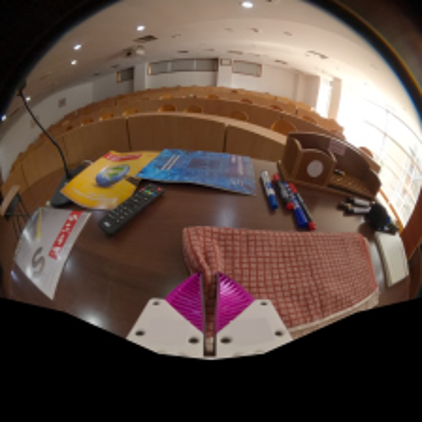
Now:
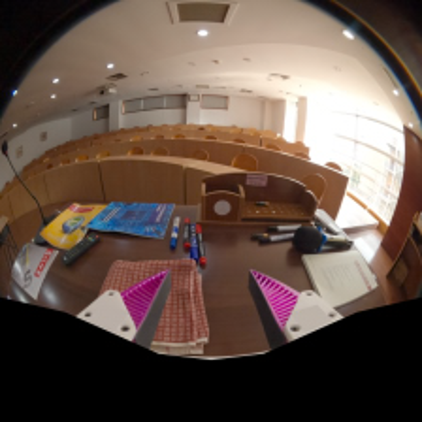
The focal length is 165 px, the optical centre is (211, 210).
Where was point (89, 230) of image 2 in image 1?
[143, 181]
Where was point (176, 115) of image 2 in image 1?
[206, 78]
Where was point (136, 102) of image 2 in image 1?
[163, 64]
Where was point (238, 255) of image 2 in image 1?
[336, 223]
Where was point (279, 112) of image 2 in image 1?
[313, 87]
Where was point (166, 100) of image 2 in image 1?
[196, 63]
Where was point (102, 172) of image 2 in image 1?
[130, 129]
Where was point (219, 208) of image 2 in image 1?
[312, 168]
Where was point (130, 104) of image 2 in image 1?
[157, 66]
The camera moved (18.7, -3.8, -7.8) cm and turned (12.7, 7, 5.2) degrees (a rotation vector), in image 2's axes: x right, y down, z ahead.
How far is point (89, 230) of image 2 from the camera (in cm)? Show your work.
In image 1: (143, 181)
Lens distortion: too large to triangulate
Depth ≈ 43.6 cm
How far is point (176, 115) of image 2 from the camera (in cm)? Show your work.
In image 1: (206, 78)
Lens distortion: too large to triangulate
Depth ≈ 615.6 cm
